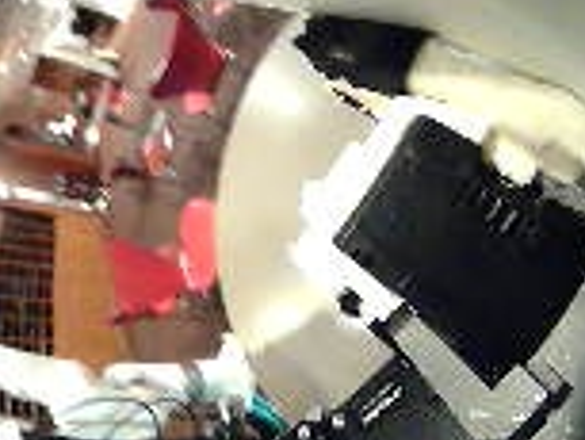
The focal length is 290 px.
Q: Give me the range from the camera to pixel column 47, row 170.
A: 3.77 metres.
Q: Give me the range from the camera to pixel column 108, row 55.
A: 4.56 metres.
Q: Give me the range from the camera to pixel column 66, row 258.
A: 3.16 metres.
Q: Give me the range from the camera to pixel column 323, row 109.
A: 0.52 metres.
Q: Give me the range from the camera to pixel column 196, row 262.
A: 1.37 metres.
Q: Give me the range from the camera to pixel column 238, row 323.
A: 0.59 metres.
